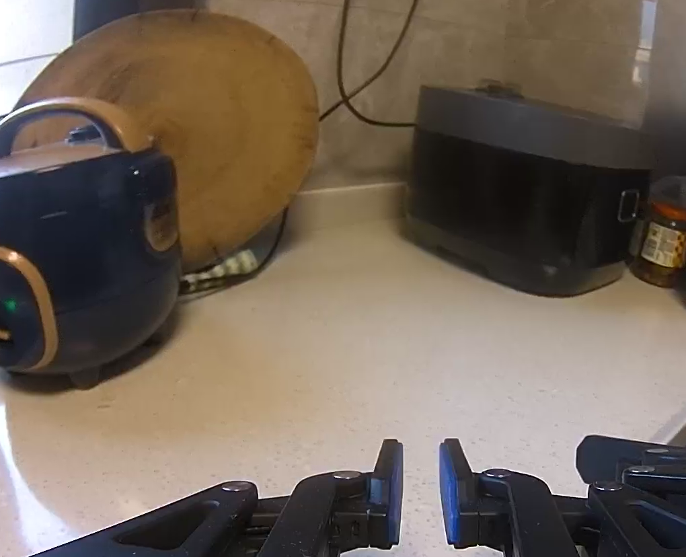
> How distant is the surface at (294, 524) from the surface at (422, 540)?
~7.9 in
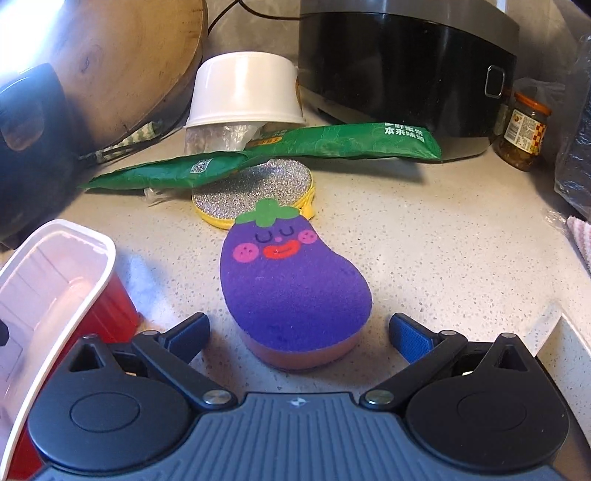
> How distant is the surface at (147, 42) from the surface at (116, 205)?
~10.2 in
